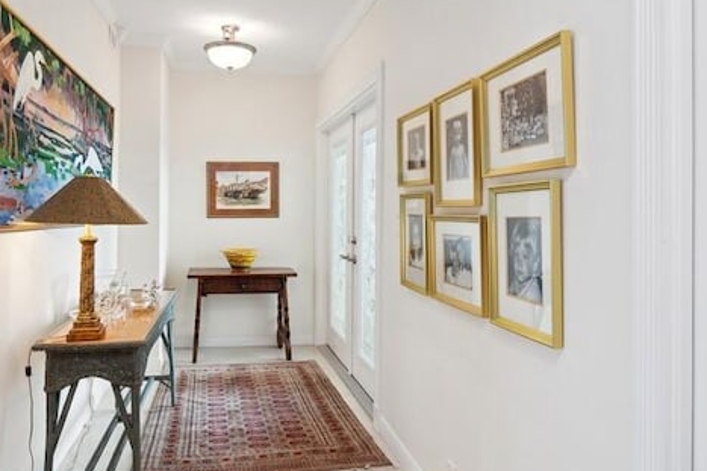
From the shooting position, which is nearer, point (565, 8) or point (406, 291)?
point (565, 8)

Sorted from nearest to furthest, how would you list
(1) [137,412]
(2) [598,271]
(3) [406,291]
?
(2) [598,271]
(1) [137,412]
(3) [406,291]

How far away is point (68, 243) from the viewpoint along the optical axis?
8.71ft

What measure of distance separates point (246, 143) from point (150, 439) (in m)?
2.87

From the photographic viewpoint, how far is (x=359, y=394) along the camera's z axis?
373 cm

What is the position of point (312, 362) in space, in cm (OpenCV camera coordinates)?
(-37, 109, 447)

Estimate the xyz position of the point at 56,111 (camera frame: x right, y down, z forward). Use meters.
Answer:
(-1.40, -0.58, 2.27)

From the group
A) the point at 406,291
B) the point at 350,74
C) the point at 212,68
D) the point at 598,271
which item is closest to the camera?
the point at 598,271

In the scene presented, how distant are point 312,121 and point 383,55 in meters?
2.10

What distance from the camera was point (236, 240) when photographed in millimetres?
4888

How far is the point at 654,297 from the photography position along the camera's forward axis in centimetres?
114

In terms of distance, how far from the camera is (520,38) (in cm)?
161

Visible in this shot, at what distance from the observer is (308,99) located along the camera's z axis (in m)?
4.99

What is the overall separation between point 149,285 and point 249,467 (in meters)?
1.84

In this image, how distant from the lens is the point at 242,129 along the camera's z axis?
4857 millimetres

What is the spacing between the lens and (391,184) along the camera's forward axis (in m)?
2.87

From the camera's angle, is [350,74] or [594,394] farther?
[350,74]

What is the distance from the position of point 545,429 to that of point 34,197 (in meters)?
2.05

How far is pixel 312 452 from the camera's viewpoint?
283 cm

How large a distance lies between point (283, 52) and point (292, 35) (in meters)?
0.43

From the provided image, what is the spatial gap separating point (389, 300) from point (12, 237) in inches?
73.9

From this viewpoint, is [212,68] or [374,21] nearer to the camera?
[374,21]

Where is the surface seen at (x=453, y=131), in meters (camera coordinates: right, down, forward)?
(0.38, -0.41, 2.04)
